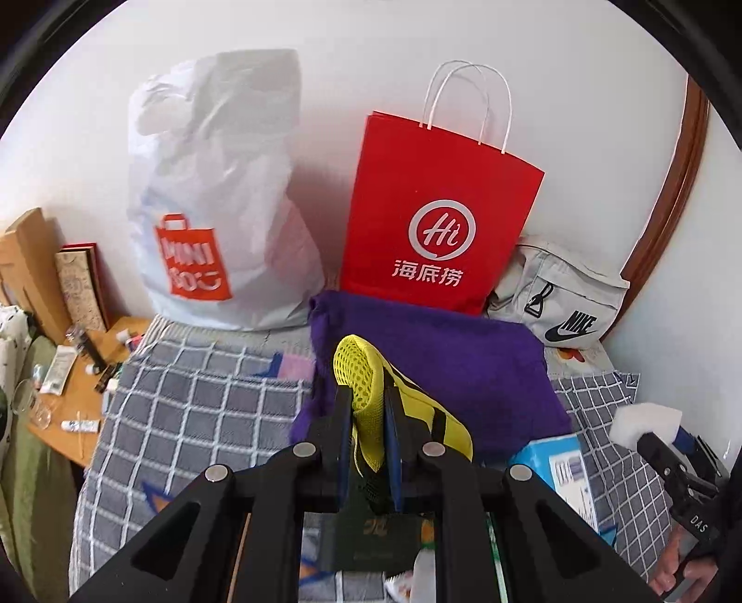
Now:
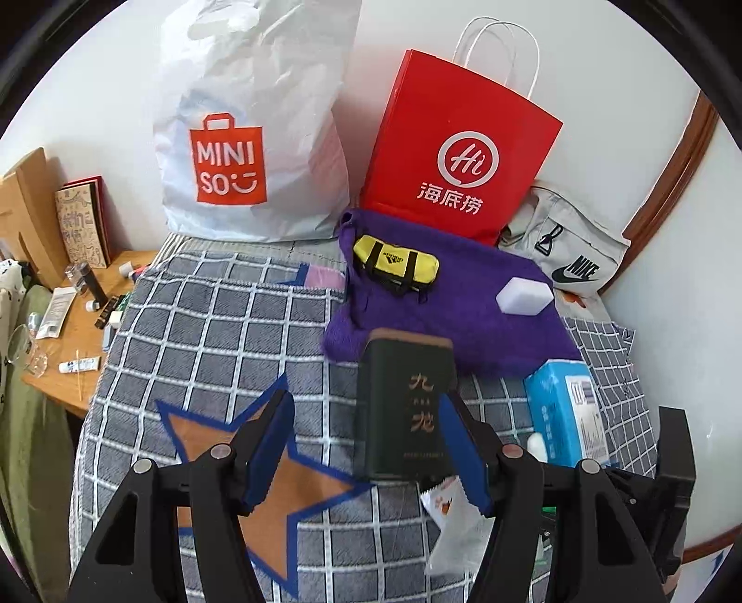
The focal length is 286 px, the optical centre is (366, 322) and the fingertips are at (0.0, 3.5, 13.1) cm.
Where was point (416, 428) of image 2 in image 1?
[369, 532]
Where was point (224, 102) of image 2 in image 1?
[176, 202]
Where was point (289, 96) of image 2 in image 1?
[235, 192]
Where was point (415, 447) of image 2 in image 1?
[370, 547]
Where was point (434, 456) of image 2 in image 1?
[387, 557]
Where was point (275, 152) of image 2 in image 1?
[231, 251]
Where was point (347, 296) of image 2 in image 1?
[315, 389]
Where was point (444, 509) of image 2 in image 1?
[407, 594]
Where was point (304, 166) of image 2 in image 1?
[261, 263]
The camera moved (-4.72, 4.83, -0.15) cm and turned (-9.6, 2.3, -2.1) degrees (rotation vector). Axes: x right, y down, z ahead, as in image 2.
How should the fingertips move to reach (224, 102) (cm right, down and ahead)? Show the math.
Match in image 1: (176, 202)
Lens distortion: large, but it mostly cancels out here
Corrected for the turn = (176, 202) rotated by (9.6, -2.3, 2.1) degrees = (146, 128)
Parallax in x = 146 − 224 = -78 px
Pixels from centre = 146 − 366 = -220 px
Depth = (focal length × move right − pixels from centre × move ahead) / parallax = (286 × (-4.72) − (-220) × (-0.15)) / (-78) = (-1349.92 − 33) / (-78) = -1382.92 / (-78) = 17.7 cm
Right of the camera ≈ -12.9 cm
Down from the camera ≈ -19.9 cm
Offset = (right, down, depth) − fingertips = (-12.9, -19.9, 17.7) − (0.0, 3.5, 13.1) = (-12.9, -23.4, 4.6) cm
If I closed now, would that point be between the fingertips? no
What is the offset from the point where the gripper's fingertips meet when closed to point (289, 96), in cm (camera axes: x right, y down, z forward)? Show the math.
Match in image 1: (235, 192)
Lens distortion: large, but it mostly cancels out here
Corrected for the turn = (235, 192) rotated by (9.6, -2.3, 2.1) degrees = (213, 119)
Parallax in x = 213 − 289 = -76 px
Pixels from centre = 213 − 366 = -153 px
Depth = (focal length × move right − pixels from centre × move ahead) / parallax = (286 × (-4.72) − (-153) × (-0.15)) / (-76) = (-1349.92 − 22.95) / (-76) = -1372.87 / (-76) = 18.1 cm
Right of the camera ≈ -6.6 cm
Down from the camera ≈ -19.4 cm
Offset = (right, down, depth) − fingertips = (-6.6, -19.4, 18.1) − (0.0, 3.5, 13.1) = (-6.6, -22.9, 5.0) cm
If I closed now, would that point be between the fingertips? no
